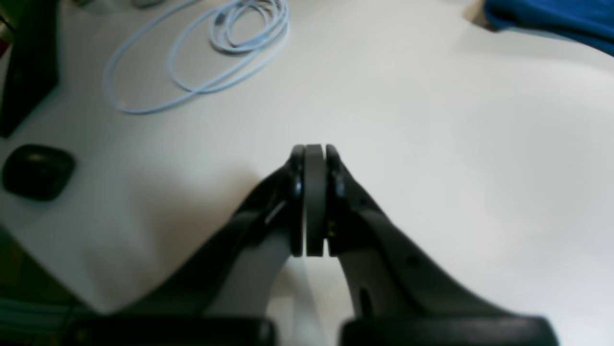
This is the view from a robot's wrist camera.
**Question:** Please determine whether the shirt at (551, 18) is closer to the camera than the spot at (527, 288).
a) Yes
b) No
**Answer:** b

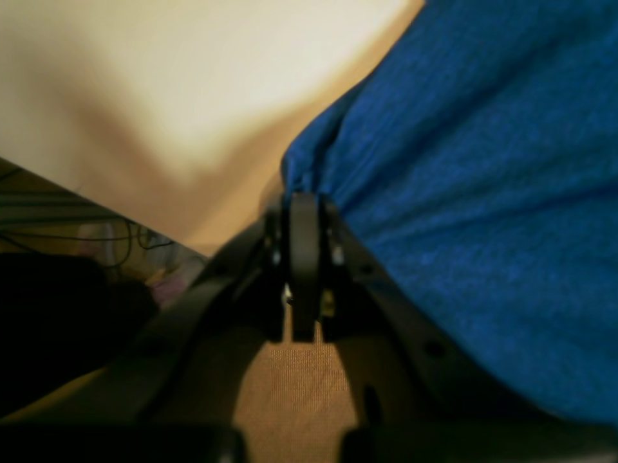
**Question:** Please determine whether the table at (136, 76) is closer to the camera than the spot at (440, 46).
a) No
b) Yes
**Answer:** a

